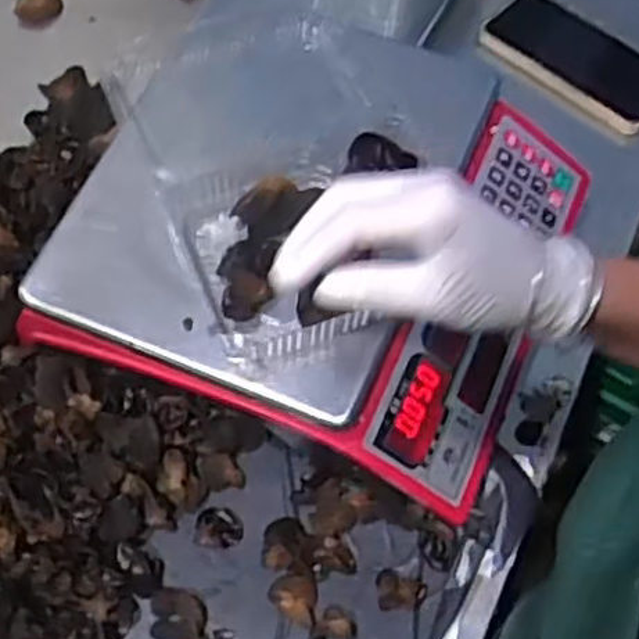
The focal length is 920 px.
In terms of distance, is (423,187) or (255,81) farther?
(255,81)

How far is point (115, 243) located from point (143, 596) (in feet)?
0.729

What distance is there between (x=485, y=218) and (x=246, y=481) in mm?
277

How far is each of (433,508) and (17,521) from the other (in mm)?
256

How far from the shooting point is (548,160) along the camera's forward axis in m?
0.694

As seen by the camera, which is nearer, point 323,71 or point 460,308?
point 460,308

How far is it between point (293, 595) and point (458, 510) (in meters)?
0.117

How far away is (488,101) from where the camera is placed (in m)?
0.667

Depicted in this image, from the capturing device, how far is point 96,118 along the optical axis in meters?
0.722

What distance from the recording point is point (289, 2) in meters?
0.679

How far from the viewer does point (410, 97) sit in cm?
64.7

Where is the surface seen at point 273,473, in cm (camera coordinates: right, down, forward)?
(-3.1, 10.5, 62.0)

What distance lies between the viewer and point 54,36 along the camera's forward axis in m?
0.823

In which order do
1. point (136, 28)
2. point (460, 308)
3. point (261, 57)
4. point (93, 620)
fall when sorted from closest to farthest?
1. point (460, 308)
2. point (93, 620)
3. point (261, 57)
4. point (136, 28)

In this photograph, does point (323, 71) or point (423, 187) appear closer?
point (423, 187)

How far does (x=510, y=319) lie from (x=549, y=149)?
0.305 m

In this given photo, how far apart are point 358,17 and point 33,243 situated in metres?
0.285

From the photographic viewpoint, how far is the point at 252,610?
1.859 ft

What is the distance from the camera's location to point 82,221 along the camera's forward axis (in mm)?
586

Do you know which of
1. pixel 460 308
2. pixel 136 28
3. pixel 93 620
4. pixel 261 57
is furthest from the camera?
pixel 136 28

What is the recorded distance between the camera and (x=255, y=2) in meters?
0.680

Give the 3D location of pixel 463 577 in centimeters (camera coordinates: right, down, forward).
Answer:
(9.1, 16.3, 57.2)

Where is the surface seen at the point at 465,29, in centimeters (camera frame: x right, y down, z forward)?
(12.6, -25.1, 83.9)
